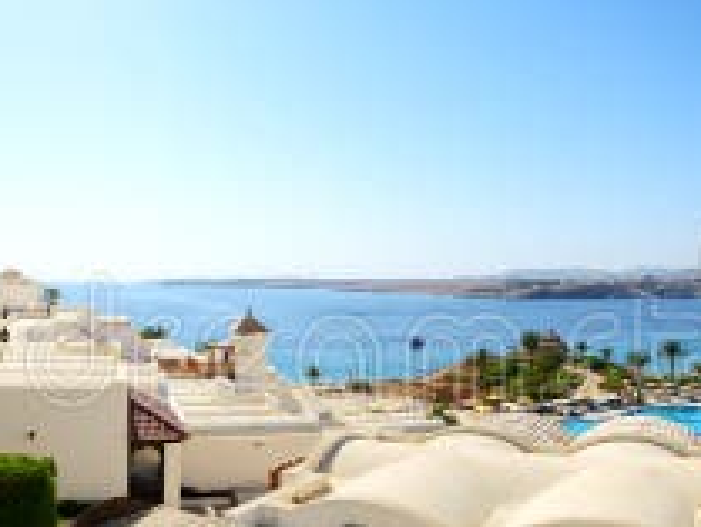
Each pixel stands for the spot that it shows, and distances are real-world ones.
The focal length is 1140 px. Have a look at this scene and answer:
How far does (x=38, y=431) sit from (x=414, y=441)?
594 cm

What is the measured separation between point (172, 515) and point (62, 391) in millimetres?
9002

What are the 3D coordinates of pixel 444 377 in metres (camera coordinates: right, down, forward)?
(6.27, 7.28, 71.63)

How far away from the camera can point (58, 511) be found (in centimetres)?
1795

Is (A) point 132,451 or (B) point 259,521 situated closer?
(B) point 259,521

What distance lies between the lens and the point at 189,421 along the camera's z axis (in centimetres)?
2274

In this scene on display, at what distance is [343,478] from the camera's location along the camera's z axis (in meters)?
18.0

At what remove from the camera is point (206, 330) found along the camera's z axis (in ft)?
135

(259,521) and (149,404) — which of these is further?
(149,404)

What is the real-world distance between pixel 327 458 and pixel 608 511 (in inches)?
225

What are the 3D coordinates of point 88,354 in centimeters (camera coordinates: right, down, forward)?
(-526, 194, 2491)

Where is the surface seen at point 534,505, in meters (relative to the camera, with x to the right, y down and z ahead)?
(2.62, 3.38, 15.50)

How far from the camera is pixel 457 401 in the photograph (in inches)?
2553

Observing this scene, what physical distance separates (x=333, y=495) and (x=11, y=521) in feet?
13.7

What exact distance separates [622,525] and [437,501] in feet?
9.07

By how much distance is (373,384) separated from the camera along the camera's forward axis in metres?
66.3

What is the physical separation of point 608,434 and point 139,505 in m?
10.8

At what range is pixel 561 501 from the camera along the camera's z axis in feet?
49.9

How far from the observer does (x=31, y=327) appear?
116ft

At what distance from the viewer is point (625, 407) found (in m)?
63.4
